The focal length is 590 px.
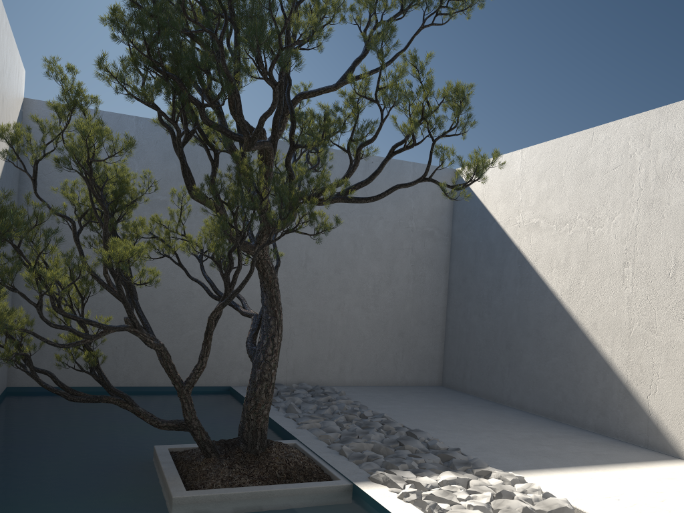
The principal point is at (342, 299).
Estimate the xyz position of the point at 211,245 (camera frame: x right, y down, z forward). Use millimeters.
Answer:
(-677, -279, 3064)

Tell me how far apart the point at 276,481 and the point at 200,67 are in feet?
7.24

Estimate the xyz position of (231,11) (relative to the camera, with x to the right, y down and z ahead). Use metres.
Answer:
(-0.53, -1.39, 2.85)

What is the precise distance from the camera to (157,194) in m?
6.10

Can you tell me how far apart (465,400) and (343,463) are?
3.06 metres

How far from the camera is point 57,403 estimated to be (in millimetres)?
5240

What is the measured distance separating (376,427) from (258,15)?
11.0 ft

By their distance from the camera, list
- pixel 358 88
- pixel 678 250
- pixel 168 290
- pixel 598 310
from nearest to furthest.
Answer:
1. pixel 358 88
2. pixel 678 250
3. pixel 598 310
4. pixel 168 290

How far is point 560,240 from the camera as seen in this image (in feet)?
18.8

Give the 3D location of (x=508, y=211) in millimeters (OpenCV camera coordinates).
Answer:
(1827, -964, 6476)

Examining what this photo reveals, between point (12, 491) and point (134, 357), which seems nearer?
point (12, 491)

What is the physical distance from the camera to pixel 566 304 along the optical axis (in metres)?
5.62

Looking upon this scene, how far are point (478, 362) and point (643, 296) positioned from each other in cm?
231

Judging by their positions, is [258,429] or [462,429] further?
[462,429]

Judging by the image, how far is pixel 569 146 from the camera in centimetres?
569

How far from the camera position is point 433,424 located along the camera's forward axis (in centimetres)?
513

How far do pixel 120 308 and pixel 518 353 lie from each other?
13.5 feet

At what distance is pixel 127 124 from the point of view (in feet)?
19.6

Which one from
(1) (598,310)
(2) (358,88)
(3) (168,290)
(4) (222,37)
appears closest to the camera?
(4) (222,37)

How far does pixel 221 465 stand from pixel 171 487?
0.32m

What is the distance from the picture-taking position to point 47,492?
3074 mm

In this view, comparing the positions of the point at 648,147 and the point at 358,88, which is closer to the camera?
the point at 358,88

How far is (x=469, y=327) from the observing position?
7018mm
